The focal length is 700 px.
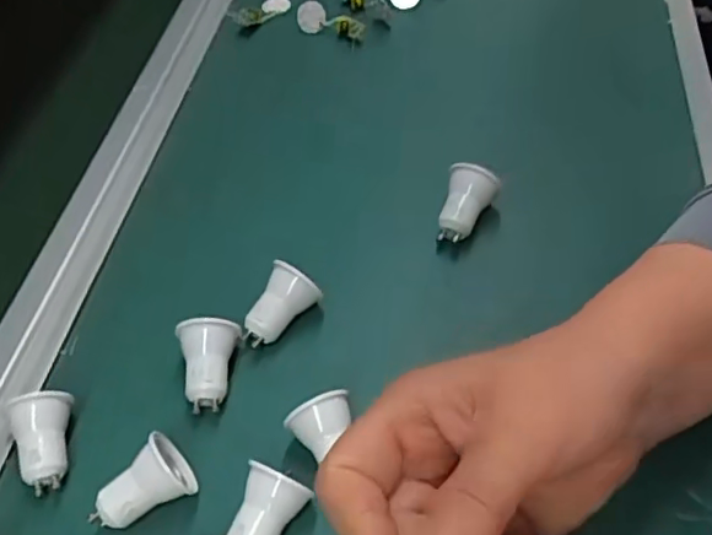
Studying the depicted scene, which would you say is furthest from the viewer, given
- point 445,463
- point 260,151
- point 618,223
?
point 618,223

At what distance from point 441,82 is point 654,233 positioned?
320 mm

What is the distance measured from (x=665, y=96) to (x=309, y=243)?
1.301ft

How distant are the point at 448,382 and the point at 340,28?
0.393 meters

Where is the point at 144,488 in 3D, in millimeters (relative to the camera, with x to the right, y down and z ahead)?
(-97, 102, 323)

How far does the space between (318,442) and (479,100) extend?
43.6 cm

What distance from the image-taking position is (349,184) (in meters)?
0.737

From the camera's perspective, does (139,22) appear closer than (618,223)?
No

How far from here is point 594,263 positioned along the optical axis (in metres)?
0.799

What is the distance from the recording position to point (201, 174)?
0.708 meters

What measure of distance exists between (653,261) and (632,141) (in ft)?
1.562

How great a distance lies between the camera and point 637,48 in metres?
0.664

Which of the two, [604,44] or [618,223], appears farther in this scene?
[618,223]

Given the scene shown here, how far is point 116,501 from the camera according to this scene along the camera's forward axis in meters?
0.323

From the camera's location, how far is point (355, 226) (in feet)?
2.530

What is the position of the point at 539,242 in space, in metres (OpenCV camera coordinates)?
(0.207, -0.028, 0.794)

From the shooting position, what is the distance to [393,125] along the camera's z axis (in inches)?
26.99

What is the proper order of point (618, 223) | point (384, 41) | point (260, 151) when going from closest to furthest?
point (384, 41) < point (260, 151) < point (618, 223)

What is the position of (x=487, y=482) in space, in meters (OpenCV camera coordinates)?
(0.041, 0.067, 0.220)

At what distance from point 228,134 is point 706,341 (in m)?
0.509

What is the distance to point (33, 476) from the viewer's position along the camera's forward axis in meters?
0.336

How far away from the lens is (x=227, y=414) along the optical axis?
362mm

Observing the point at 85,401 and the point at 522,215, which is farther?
the point at 522,215
